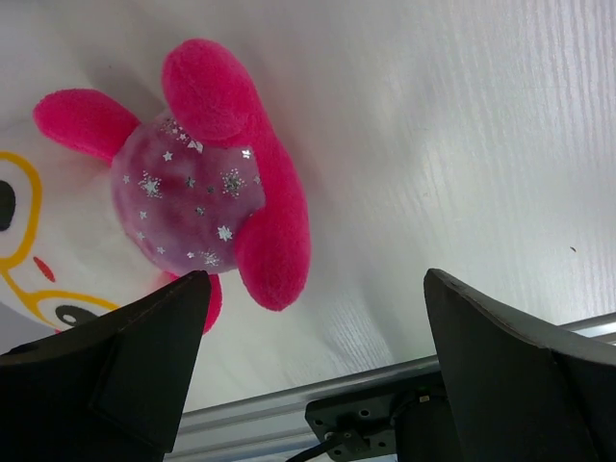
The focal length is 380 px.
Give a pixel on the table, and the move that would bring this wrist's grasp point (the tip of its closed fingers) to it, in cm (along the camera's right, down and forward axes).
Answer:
(462, 144), offset (8.1, -6.7, 5.7)

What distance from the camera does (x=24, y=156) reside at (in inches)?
6.75

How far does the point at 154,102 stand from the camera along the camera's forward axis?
21.2 cm

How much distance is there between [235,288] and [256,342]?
50 millimetres

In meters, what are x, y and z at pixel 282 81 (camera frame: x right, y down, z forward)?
(-0.016, -0.080, 0.201)

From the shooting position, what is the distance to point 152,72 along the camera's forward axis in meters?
0.205

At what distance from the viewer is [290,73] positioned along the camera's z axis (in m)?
0.198

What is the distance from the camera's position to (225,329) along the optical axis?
285mm

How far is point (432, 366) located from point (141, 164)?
0.239 metres

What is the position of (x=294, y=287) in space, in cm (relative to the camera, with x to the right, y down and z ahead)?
(-0.8, 2.4, 16.5)

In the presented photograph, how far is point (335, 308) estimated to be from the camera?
265 mm

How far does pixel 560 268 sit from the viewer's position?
23.3 centimetres

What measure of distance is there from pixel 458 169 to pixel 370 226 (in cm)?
6.1

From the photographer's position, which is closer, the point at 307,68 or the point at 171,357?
the point at 171,357

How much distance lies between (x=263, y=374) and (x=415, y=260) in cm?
15.6

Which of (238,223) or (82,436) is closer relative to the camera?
(82,436)

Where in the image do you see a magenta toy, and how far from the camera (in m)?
(206,183), 0.162 m

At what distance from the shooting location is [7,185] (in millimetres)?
168

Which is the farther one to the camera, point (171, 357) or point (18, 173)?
point (18, 173)
